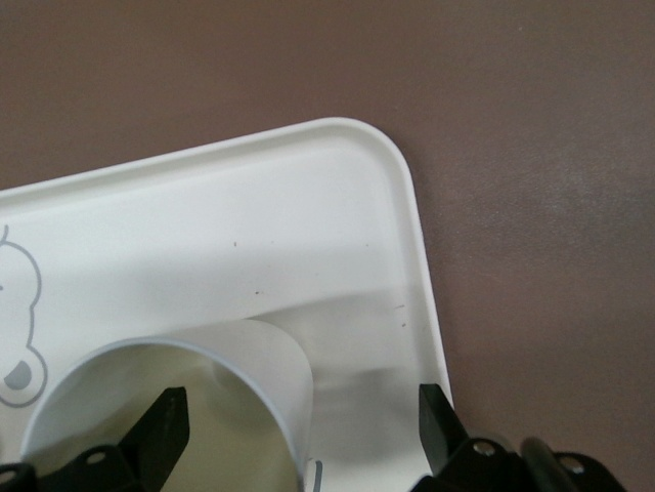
In the direction the gripper is pointing, how far off is the tray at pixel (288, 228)?
A. 89 mm
B. 47 mm
C. 168 mm
D. 25 mm
D.
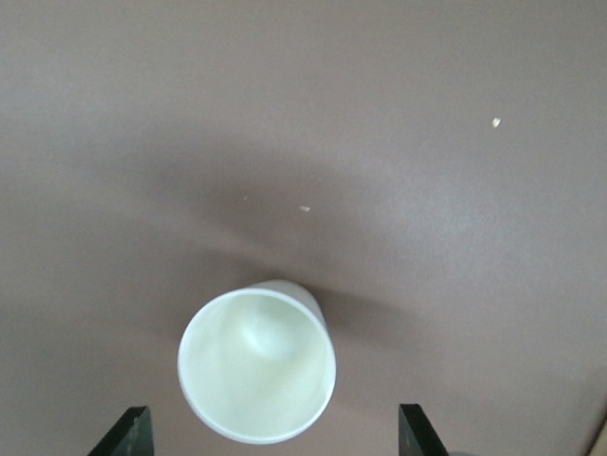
In the direction the gripper is pointing, how far off is the cup?
A. 75 mm
B. 158 mm
C. 109 mm
D. 229 mm
C.
